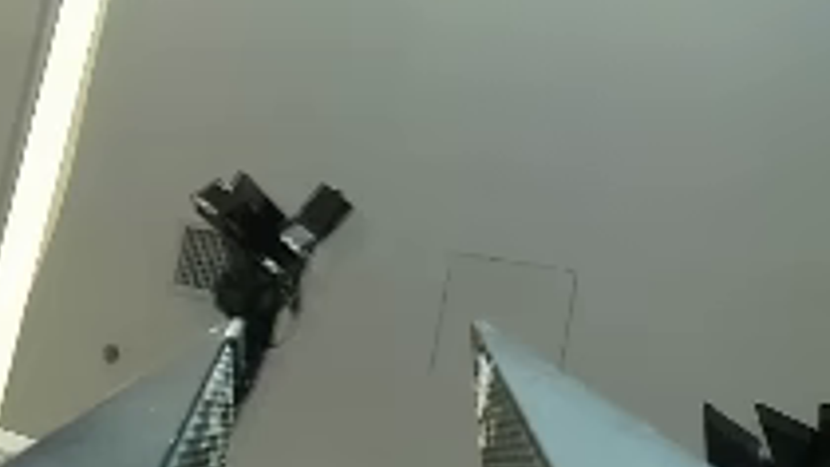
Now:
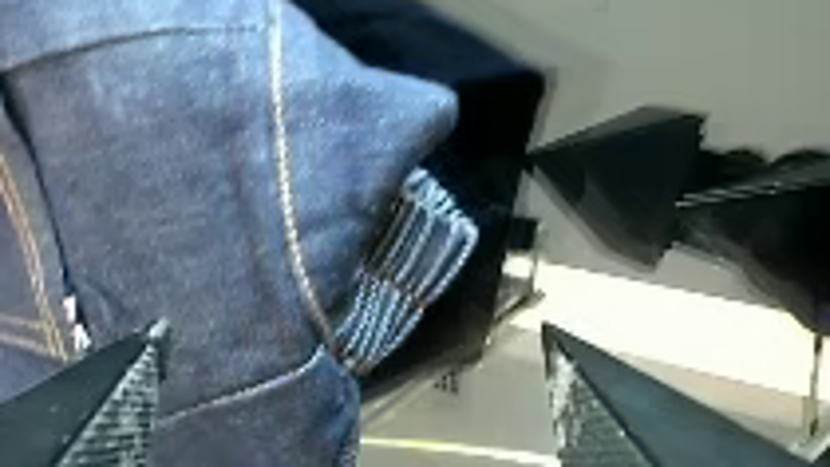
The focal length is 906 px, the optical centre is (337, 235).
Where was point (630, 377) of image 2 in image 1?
on the gripper
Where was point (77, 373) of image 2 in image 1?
on the gripper
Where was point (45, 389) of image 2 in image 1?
on the gripper
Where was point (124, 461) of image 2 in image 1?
on the gripper
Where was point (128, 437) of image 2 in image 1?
on the gripper
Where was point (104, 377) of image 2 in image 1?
on the gripper
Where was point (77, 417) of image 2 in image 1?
on the gripper
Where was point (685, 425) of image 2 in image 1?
on the gripper
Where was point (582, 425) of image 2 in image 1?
on the gripper
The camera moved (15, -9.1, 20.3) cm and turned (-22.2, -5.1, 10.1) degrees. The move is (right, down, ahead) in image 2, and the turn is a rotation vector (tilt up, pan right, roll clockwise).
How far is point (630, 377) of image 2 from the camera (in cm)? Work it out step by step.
Same point in image 1: it moves with the camera, so can't triangulate
Depth by eye ≈ 14.1 cm
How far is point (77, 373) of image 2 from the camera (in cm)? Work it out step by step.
Same point in image 1: it moves with the camera, so can't triangulate
Depth by eye ≈ 14.1 cm
